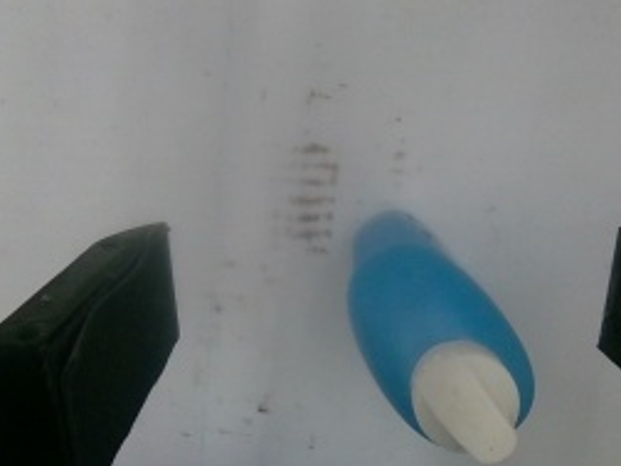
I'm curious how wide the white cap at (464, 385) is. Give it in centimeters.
3.3
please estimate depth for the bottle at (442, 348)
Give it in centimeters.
17.5
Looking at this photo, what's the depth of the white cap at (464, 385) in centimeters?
16.3
